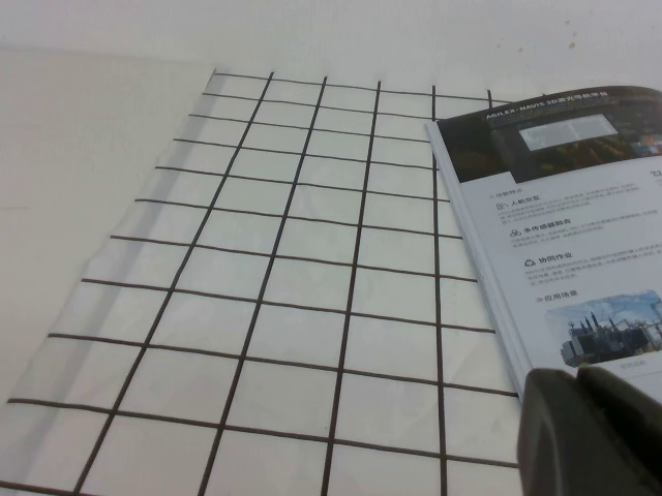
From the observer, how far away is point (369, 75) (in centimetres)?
61.7

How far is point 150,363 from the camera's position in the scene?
0.333 m

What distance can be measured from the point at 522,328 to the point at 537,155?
184 mm

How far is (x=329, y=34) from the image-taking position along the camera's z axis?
1.954ft

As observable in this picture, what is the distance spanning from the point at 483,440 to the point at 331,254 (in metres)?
0.157

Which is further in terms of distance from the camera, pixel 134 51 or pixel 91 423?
pixel 134 51

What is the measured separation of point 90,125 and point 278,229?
0.210m

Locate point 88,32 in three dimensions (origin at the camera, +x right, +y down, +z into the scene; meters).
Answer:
(-0.237, -0.222, 0.624)

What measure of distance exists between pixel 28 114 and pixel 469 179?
0.371 meters

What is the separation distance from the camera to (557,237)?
41.5cm

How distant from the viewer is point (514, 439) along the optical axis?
30.5 centimetres

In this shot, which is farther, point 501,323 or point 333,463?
point 501,323

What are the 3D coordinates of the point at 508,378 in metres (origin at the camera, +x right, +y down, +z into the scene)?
(0.096, 0.065, 0.334)

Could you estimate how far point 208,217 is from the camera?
0.434 meters

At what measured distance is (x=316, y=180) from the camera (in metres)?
0.478

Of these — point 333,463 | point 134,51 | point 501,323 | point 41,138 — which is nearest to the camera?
point 333,463

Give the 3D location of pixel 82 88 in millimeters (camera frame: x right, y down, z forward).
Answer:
(-224, -154, 576)

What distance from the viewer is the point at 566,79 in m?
0.596

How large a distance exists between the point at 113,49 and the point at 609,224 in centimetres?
49.3

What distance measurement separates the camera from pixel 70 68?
60.6 centimetres

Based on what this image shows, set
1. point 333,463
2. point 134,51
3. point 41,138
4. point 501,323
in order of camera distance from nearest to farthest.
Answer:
point 333,463 < point 501,323 < point 41,138 < point 134,51

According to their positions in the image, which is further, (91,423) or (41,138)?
(41,138)

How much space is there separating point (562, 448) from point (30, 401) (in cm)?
29.3
